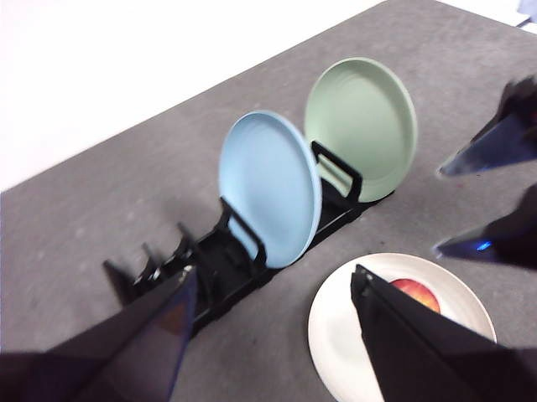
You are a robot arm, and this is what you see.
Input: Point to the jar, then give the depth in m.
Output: Not in the image
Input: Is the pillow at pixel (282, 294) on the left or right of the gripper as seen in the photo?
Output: Not in frame
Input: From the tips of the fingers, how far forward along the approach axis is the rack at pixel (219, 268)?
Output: 0.351m
